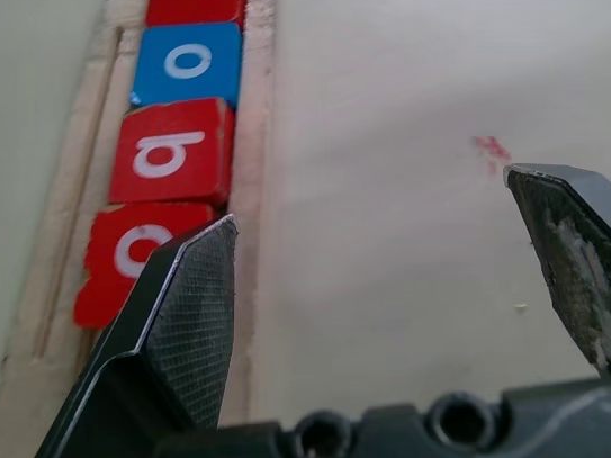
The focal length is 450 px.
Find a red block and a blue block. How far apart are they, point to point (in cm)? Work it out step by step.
Red block: pixel (172, 145), depth ~ 11.9 cm
Blue block: pixel (188, 61), depth ~ 13.2 cm
Gap across the image ~ 2.7 cm
Depth gap = 13.2 - 11.9 = 1.3 cm
Distance = sqrt(gap across the image**2 + depth gap**2) = sqrt(2.7**2 + 1.3**2) = 3.0 cm
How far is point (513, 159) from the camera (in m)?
0.134
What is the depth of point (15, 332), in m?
0.104
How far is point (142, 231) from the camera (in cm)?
10.8
